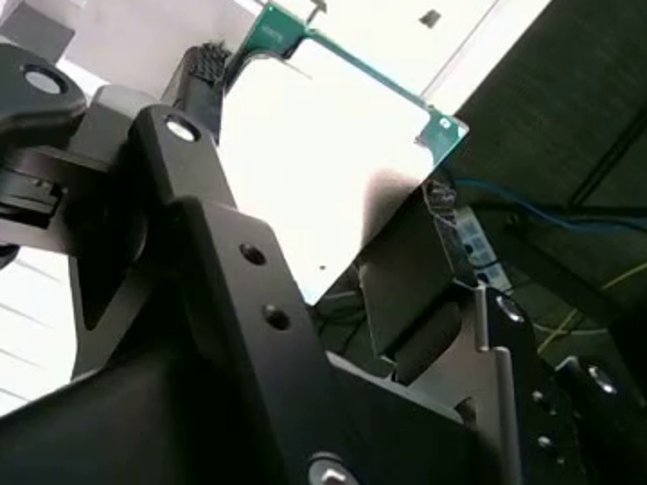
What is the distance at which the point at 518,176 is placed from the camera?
52.45 inches

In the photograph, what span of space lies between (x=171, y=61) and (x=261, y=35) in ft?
0.71

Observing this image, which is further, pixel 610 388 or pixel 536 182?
pixel 536 182

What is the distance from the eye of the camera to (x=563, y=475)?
3.65 inches

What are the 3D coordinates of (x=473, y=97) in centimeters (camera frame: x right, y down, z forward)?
(24.5, -23.6, 123.8)

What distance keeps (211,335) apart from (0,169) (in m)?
0.04

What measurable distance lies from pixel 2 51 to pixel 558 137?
127.5 centimetres

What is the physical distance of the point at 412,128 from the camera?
15.9 centimetres

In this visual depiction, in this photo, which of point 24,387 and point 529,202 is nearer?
point 24,387

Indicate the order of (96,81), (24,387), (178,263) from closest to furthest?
(178,263) < (96,81) < (24,387)

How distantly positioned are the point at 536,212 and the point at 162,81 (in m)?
1.08

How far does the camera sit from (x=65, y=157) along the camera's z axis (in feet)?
0.34

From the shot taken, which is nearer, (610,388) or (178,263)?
(178,263)

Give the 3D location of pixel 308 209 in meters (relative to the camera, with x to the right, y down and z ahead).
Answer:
(-0.004, -0.007, 0.160)

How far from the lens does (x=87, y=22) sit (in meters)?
0.33

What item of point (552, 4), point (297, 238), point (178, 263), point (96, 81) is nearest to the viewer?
point (178, 263)

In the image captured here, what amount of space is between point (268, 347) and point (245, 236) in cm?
2.0

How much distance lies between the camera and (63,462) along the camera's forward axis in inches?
2.47

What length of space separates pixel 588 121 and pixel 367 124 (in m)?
1.22

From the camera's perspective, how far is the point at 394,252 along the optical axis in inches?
6.38

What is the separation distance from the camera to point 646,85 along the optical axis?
124.3 centimetres

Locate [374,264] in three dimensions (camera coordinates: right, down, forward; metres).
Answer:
(0.012, 0.005, 0.167)

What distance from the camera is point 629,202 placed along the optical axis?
137.5 centimetres
